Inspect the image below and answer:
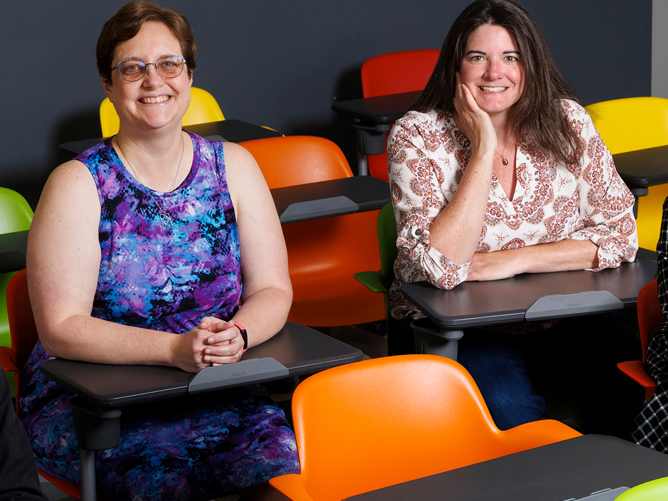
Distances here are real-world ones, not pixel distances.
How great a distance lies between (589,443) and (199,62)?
3.92 meters

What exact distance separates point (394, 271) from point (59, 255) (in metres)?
0.91

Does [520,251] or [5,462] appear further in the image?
[520,251]

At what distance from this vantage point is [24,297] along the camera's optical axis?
3709mm

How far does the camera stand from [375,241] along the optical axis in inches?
205

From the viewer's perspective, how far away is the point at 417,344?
153 inches

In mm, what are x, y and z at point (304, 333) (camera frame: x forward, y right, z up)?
(3502, -62, -177)

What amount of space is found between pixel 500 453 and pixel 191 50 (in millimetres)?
1118

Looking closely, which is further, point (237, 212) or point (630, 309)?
point (630, 309)

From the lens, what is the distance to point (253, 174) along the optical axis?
3.69 metres

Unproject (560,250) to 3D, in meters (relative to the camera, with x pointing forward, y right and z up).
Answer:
(3.96, 0.55, 0.00)

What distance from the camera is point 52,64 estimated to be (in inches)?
244

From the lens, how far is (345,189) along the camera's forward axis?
15.5ft

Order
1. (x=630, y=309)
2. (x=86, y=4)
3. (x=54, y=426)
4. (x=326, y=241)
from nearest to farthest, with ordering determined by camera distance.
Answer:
(x=54, y=426) → (x=630, y=309) → (x=326, y=241) → (x=86, y=4)

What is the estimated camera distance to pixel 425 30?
274 inches

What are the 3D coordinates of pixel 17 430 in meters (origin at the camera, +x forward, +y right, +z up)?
(2.65, -0.51, -0.29)

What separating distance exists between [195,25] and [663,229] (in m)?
3.27

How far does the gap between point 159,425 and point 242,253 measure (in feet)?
1.51

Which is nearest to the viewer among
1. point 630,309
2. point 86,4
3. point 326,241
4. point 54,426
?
point 54,426

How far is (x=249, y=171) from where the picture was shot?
369 cm

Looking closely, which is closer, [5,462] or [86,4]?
[5,462]

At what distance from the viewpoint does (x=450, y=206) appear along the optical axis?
3.93 meters
